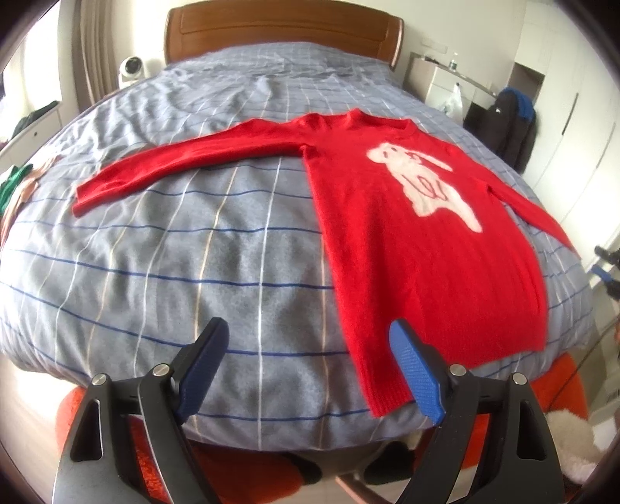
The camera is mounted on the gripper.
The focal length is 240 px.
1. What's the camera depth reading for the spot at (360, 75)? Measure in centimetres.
around 103.9 cm
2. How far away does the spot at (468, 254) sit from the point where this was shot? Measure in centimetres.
around 21.8 cm
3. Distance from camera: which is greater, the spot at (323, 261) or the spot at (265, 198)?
the spot at (265, 198)
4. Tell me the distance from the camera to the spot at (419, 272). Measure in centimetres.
around 19.6 cm
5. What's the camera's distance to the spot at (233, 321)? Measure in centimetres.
around 16.3 cm
